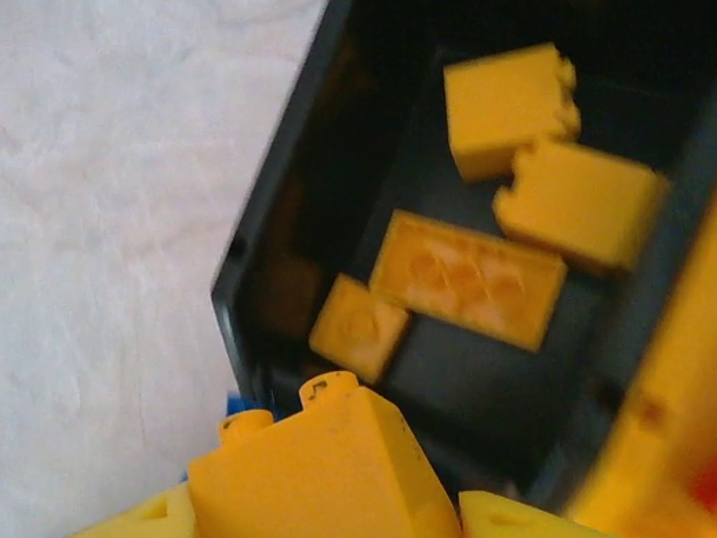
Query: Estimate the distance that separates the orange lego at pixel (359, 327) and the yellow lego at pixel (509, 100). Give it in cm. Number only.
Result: 10.0
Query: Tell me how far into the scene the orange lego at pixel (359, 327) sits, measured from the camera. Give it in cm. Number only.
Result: 21.9
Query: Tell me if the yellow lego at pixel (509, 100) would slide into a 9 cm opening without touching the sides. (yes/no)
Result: Yes
